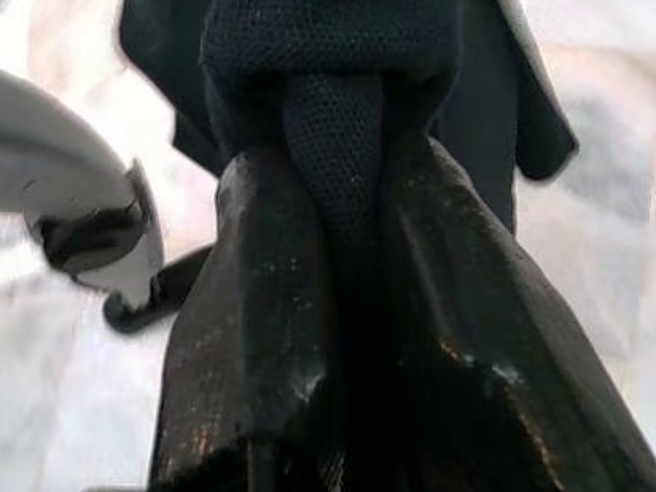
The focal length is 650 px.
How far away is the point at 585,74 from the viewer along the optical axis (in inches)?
34.82

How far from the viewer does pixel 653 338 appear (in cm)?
77.0

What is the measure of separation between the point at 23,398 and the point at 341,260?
899mm

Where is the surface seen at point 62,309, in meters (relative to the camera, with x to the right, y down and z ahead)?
(-0.371, 0.089, 0.875)

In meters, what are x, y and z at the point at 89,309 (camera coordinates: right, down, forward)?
(-0.330, 0.088, 0.869)

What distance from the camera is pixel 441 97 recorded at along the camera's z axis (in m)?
0.084

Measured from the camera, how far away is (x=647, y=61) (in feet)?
2.896

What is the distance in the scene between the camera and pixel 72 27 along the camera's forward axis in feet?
3.327

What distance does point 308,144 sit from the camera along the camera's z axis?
76 millimetres

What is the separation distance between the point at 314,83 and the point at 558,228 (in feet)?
2.619

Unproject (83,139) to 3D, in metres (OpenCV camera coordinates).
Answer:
(-0.165, -0.072, 0.418)

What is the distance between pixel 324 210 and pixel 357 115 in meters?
0.012

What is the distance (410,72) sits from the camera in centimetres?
7.9

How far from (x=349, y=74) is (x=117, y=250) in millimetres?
462

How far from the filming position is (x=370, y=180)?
7.6 cm

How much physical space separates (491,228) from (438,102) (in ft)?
0.076

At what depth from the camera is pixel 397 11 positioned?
0.255 feet

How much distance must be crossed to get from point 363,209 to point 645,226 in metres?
0.830
